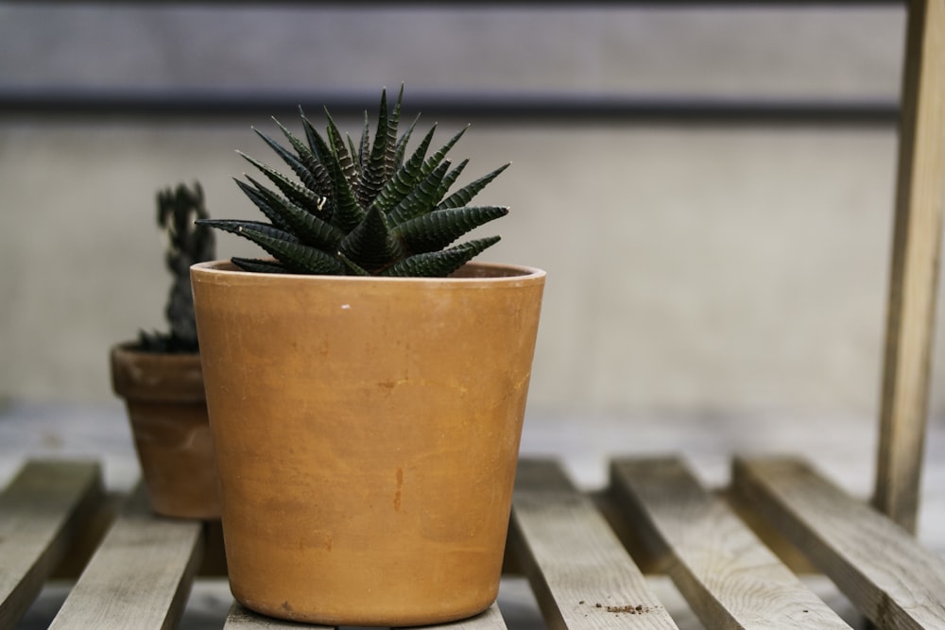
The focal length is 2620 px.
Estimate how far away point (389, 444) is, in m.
0.94
